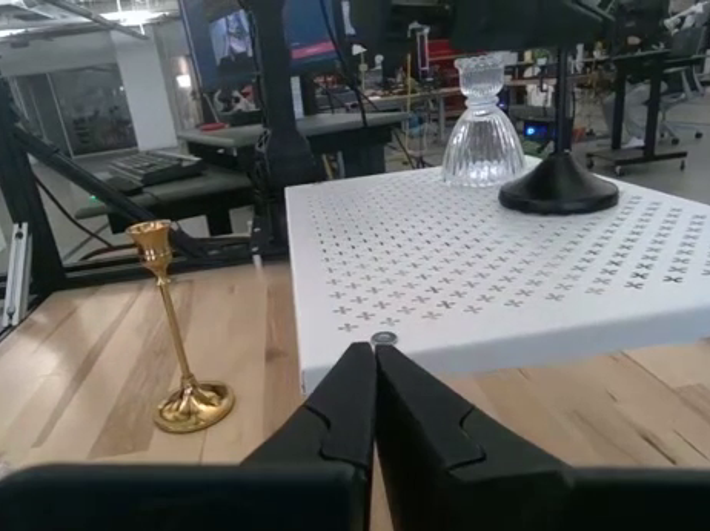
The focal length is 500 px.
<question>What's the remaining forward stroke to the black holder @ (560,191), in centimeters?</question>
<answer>20.2 cm</answer>
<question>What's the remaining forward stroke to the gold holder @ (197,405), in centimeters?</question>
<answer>25.4 cm</answer>
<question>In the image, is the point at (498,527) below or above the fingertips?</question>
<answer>Below</answer>
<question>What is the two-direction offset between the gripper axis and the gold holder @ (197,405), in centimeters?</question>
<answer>Left 11.9 cm, then down 18.7 cm</answer>
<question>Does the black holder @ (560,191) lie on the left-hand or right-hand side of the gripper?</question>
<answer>Right</answer>
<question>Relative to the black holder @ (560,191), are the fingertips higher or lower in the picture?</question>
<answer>Lower</answer>
